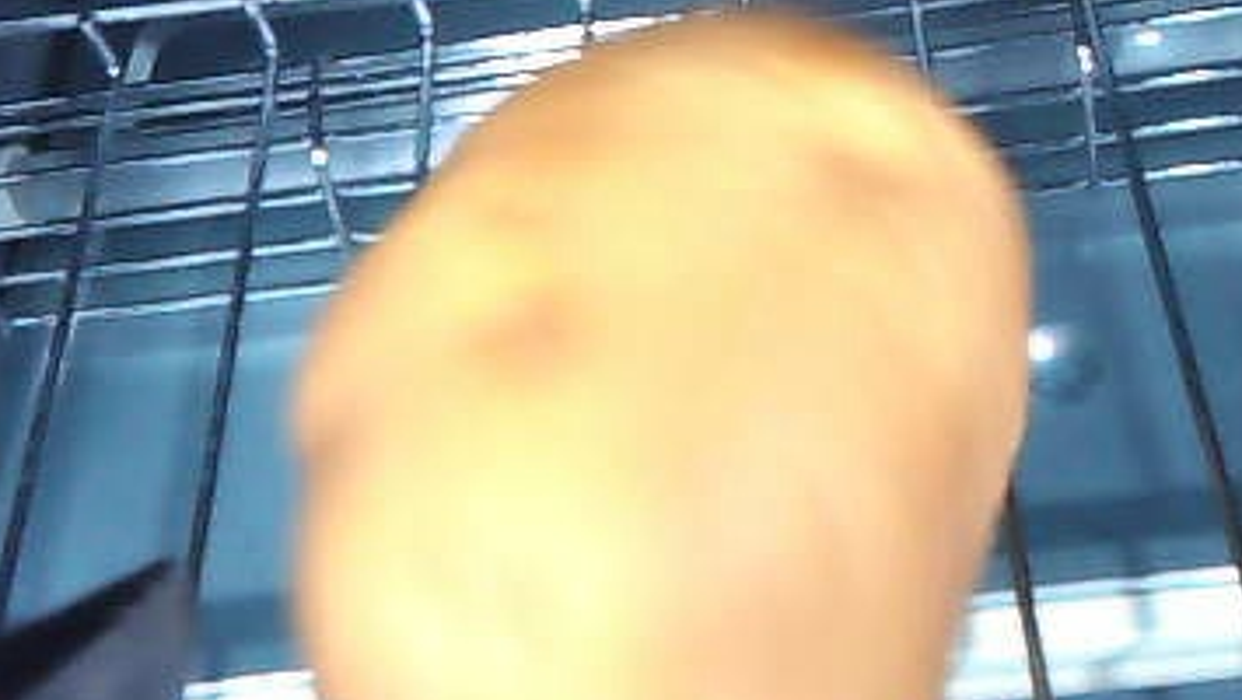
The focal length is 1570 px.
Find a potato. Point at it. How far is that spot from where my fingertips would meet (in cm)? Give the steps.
Where the fingertips would meet: pixel (747, 600), depth ~ 13.4 cm
Potato: pixel (662, 404), depth ~ 12.2 cm
Ahead = object depth - fingertip depth = 12.2 - 13.4 = -1.2 cm
Right of the fingertips ~ -0.7 cm
Down from the fingertips ~ -1.7 cm
Straight-line distance = sqrt(ahead**2 + right**2 + down**2) = sqrt((-1.2)**2 + (-0.7)**2 + (-1.7)**2) = 2.2 cm
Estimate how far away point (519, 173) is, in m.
0.139
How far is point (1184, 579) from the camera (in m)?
0.202
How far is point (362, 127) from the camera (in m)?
0.284
